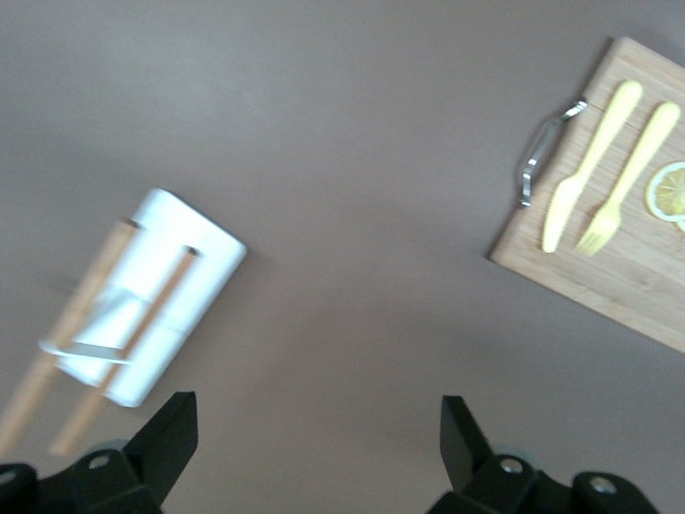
which direction should the robot hand go, and how much, to face the tray at pixel (203, 289) straight on

Left by 14.0 centimeters, then up by 0.8 centimeters.

After going 40 centimeters forward, am I still short of the tray at pixel (203, 289)?

Nope.

